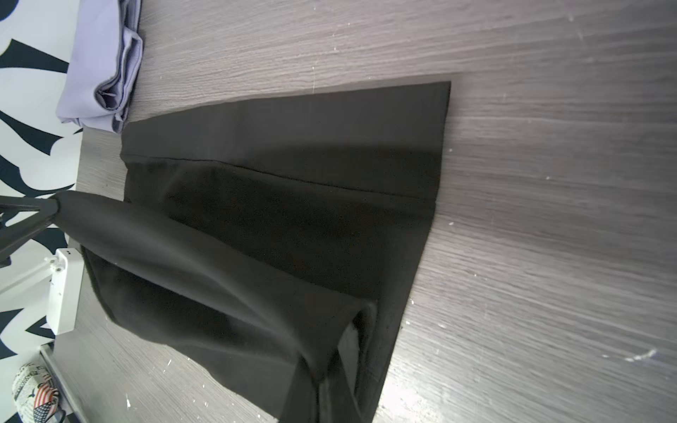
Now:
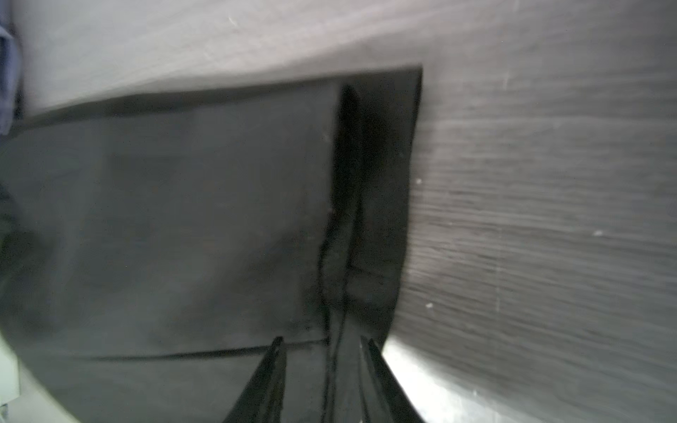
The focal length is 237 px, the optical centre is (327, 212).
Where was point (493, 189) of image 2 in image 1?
[493, 154]
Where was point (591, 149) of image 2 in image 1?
[544, 135]
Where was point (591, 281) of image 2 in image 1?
[542, 203]
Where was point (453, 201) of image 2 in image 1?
[470, 162]
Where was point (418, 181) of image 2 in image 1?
[450, 150]
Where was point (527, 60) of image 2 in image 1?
[515, 88]
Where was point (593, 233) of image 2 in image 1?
[544, 177]
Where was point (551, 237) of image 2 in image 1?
[522, 180]
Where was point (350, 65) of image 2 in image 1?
[414, 82]
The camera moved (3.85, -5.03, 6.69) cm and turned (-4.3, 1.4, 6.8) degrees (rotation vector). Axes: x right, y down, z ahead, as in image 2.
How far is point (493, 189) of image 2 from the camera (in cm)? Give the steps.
Same point in image 1: (493, 154)
Lens distortion: small
Corrected for the turn = (493, 154) rotated by (4.3, -1.4, -6.8) degrees = (479, 117)
Shift in y = 117 − 189 = -72 px
Pixels from centre = 117 − 212 = -95 px
Depth = (focal length × move down − pixels from centre × move ahead) / shift = (237 × (-5.03) − (-95) × 6.69) / (-72) = (-1192.11 − (-635.55)) / (-72) = -556.56 / (-72) = 7.7 cm
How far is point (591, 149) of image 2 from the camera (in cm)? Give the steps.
Same point in image 1: (544, 135)
Lens distortion: small
Corrected for the turn = (544, 135) rotated by (4.3, -1.4, -6.8) degrees = (528, 91)
Shift in x = 528 − 591 = -63 px
Pixels from centre = 528 − 327 = 201 px
Depth = (focal length × move right − pixels from centre × move ahead) / shift = (237 × 3.85 − 201 × 6.69) / (-63) = (912.45 − 1344.69) / (-63) = -432.24 / (-63) = 6.9 cm
